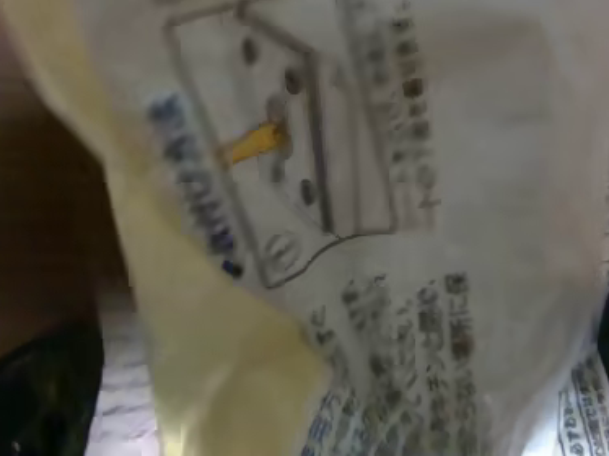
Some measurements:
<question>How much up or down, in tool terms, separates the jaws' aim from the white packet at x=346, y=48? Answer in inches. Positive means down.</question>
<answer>-2</answer>
